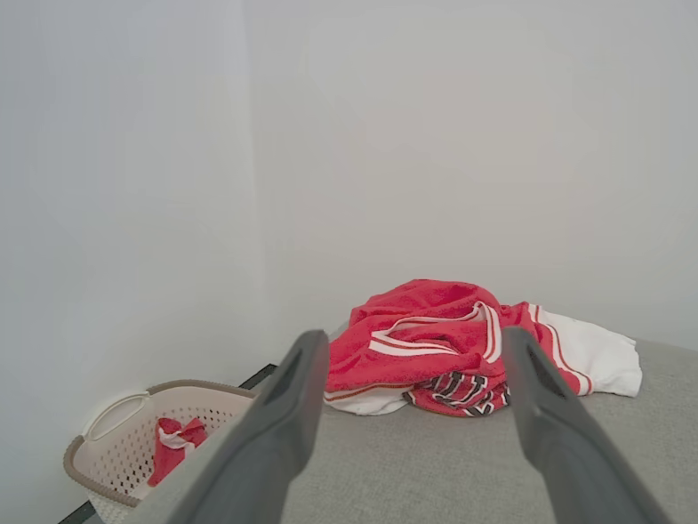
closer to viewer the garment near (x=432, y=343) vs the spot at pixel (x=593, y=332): garment near (x=432, y=343)
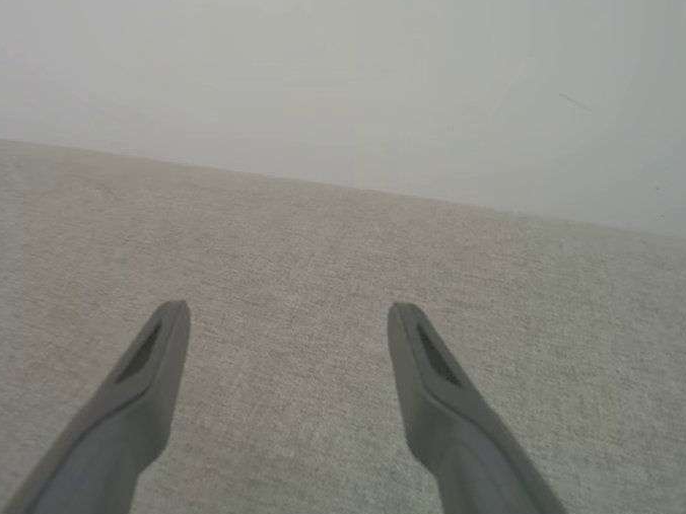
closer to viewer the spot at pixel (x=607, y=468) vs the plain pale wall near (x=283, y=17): spot at pixel (x=607, y=468)
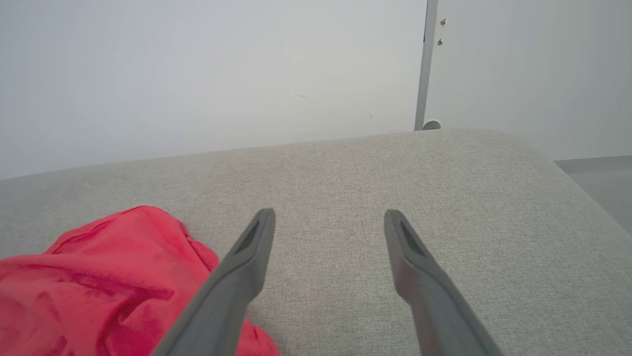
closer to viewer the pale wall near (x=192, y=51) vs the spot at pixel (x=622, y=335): spot at pixel (x=622, y=335)
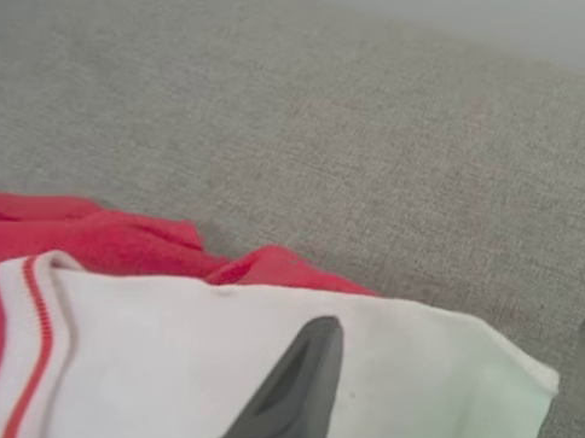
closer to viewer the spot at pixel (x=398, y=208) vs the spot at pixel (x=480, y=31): spot at pixel (x=398, y=208)
